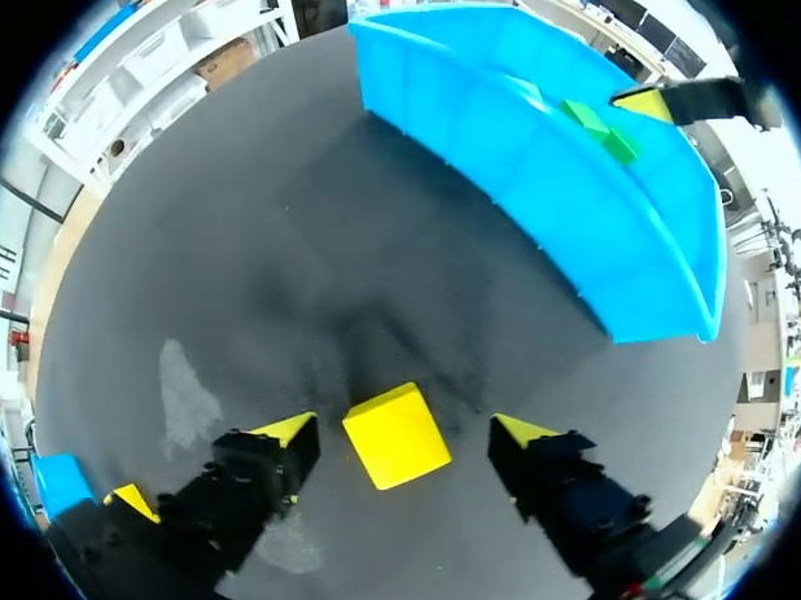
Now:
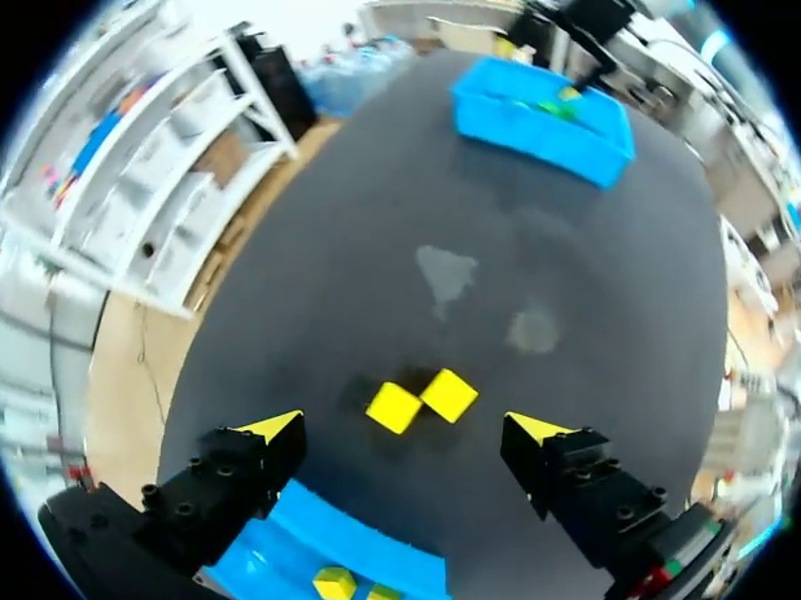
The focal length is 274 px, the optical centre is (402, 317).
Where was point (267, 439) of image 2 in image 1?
on the gripper
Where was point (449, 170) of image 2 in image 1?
[286, 185]
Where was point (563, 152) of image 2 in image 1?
[561, 228]
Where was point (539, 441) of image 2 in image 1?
on the gripper
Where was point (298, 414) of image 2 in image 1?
on the gripper
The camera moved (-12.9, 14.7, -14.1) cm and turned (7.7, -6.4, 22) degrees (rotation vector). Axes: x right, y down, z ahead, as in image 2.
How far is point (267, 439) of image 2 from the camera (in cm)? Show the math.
Same point in image 1: it moves with the camera, so can't triangulate
Depth ≈ 7.7 cm
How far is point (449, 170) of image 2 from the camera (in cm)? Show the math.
Same point in image 1: (286, 185)
Lens distortion: too large to triangulate
Depth ≈ 29.4 cm
